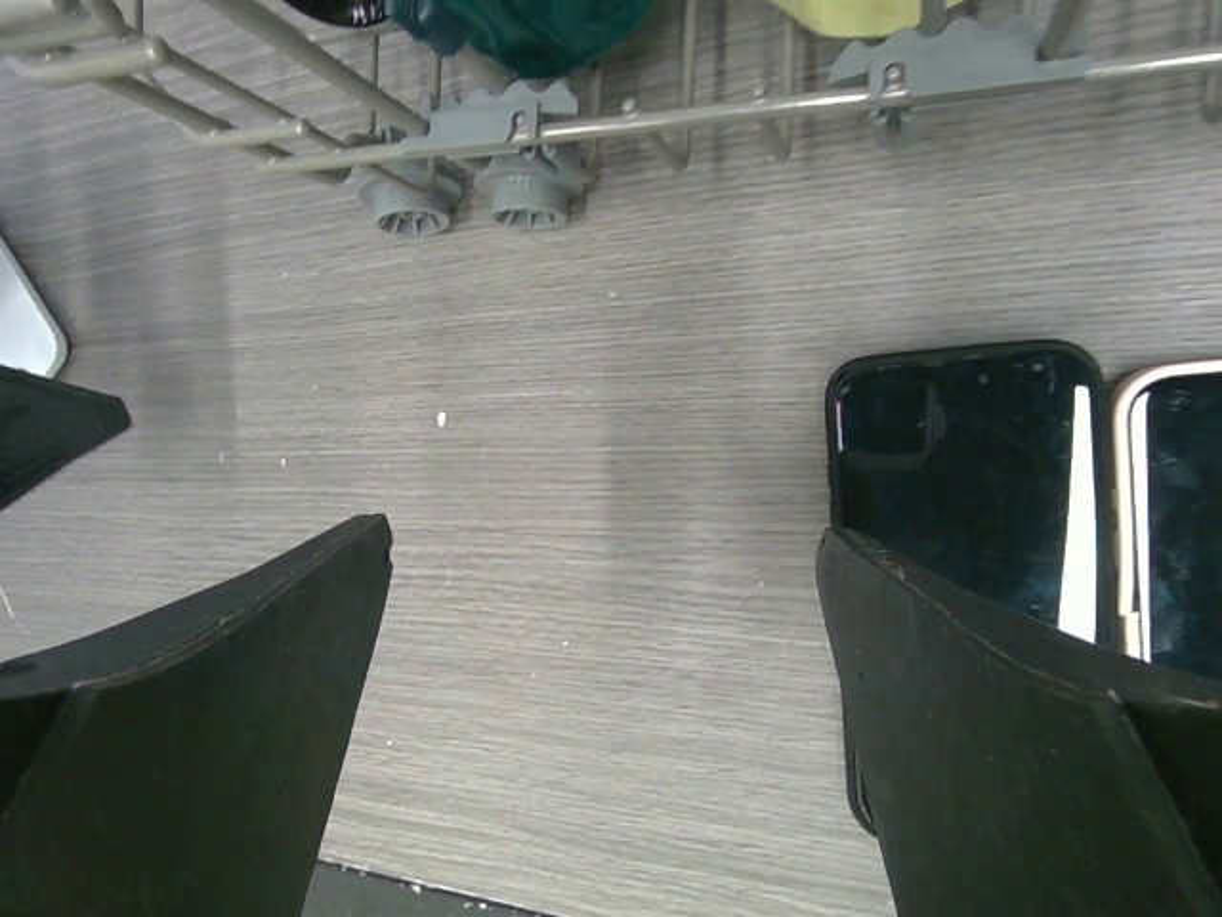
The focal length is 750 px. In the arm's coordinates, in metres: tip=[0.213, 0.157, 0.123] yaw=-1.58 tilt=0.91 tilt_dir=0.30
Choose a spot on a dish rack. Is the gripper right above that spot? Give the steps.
Dish rack: at (520, 142)
Going straight down, the gripper lands at: (726, 505)
Error right in the image ≈ -0.033 m
Error up in the image ≈ 0.095 m
Image right, in the arm's axes = (cos(yaw), sin(yaw)) = (cos(-1.58), sin(-1.58)) = (-0.009, -1.000)
Image up, in the arm's axes = (-sin(yaw), cos(yaw)) = (1.000, -0.009)
Move = error right * image right + error up * image up = -0.033 * (-0.009, -1.000) + 0.095 * (1.000, -0.009) = (0.095, 0.032) m
Goal = tip + move = (0.213, 0.157) + (0.095, 0.032) = (0.308, 0.189) m
Distance to move = sqrt(0.095^2 + 0.032^2) = 0.100 m
Lined up (within 0.02 m)? 0.100 >= 0.02, so no
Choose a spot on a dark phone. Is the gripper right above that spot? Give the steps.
Dark phone: at (969, 449)
Going straight down, the gripper lands at: (726, 505)
Error right in the image ≈ 0.074 m
Error up in the image ≈ 0.019 m
Image right, in the arm's axes = (cos(yaw), sin(yaw)) = (cos(-1.58), sin(-1.58)) = (-0.009, -1.000)
Image up, in the arm's axes = (-sin(yaw), cos(yaw)) = (1.000, -0.009)
Move = error right * image right + error up * image up = 0.074 * (-0.009, -1.000) + 0.019 * (1.000, -0.009) = (0.018, -0.074) m
Goal = tip + move = (0.213, 0.157) + (0.018, -0.074) = (0.231, 0.083) m
Distance to move = sqrt(0.018^2 + (-0.074)^2) = 0.076 m
Lined up (within 0.02 m)? 0.076 >= 0.02, so no
